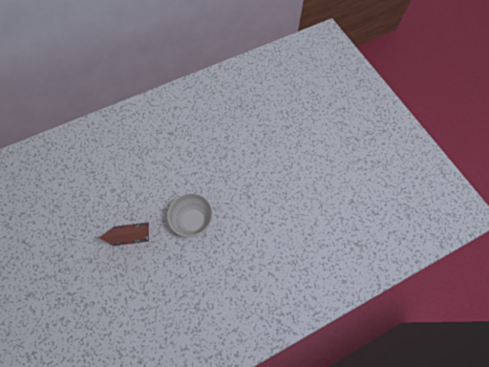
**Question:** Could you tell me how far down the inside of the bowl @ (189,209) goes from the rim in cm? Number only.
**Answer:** 4

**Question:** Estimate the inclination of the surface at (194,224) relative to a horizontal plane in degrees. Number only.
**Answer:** 1

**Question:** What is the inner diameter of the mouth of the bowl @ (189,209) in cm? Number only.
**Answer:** 8

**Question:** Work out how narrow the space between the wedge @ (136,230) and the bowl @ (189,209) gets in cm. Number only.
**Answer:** 5

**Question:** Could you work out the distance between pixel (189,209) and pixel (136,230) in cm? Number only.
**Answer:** 12

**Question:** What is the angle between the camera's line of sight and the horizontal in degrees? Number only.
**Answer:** 67

